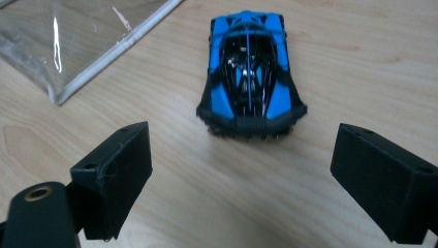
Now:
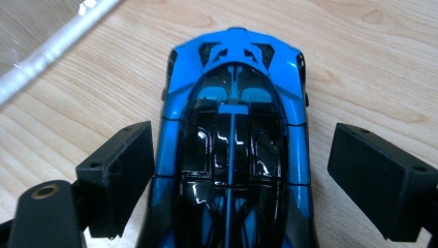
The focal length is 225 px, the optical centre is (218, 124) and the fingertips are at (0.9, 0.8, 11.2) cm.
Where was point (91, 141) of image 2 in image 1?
[165, 73]
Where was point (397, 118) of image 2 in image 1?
[342, 48]
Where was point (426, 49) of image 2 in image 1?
[358, 16]
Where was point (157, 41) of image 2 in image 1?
[198, 26]
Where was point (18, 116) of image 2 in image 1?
[120, 65]
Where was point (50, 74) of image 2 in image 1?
[136, 46]
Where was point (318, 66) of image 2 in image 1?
[295, 29]
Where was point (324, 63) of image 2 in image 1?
[299, 28]
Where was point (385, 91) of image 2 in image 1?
[335, 37]
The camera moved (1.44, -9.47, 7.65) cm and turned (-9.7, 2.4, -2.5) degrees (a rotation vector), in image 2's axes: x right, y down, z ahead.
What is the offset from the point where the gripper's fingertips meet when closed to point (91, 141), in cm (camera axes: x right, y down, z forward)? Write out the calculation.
Same point in image 1: (165, 73)
Lens distortion: small
Without the rotation = (165, 73) rotated by (9.7, -2.4, 2.5) degrees = (155, 27)
Disparity in y = 27 − 141 = -114 px
Pixels from centre = 27 − 124 = -97 px
Depth = (focal length × move down − pixels from centre × move ahead) / disparity = (225 × (-9.47) − (-97) × 7.65) / (-114) = (-2130.75 − (-742.05)) / (-114) = -1388.7 / (-114) = 12.2 cm
Right of the camera = (x − centre x) × depth / focal length = (91 − 218) × 12.2 / 225 = -6.9 cm
Down from the camera = (y − centre y) × depth / focal length = (141 − 124) × 12.2 / 225 = 0.9 cm
From the fingertips = (right, down, depth) − fingertips = (-6.9, 0.9, 12.2) − (0.9, 0.8, 11.2) = (-7.8, 0.1, 1.0) cm
Is that point where the fingertips would close? no
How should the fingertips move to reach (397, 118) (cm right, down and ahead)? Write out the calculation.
Same point in image 1: (342, 48)
Lens distortion: small
Without the rotation = (342, 48) rotated by (9.7, -2.4, 2.5) degrees = (343, 11)
Disparity in y = 11 − 118 = -107 px
Pixels from centre = 11 − 124 = -113 px
Depth = (focal length × move down − pixels from centre × move ahead) / disparity = (225 × (-9.47) − (-113) × 7.65) / (-107) = (-2130.75 − (-864.45)) / (-107) = -1266.3 / (-107) = 11.8 cm
Right of the camera = (x − centre x) × depth / focal length = (397 − 218) × 11.8 / 225 = 9.4 cm
Down from the camera = (y − centre y) × depth / focal length = (118 − 124) × 11.8 / 225 = -0.3 cm
From the fingertips = (right, down, depth) − fingertips = (9.4, -0.3, 11.8) − (0.9, 0.8, 11.2) = (8.5, -1.1, 0.6) cm
Is that point where the fingertips would close? no
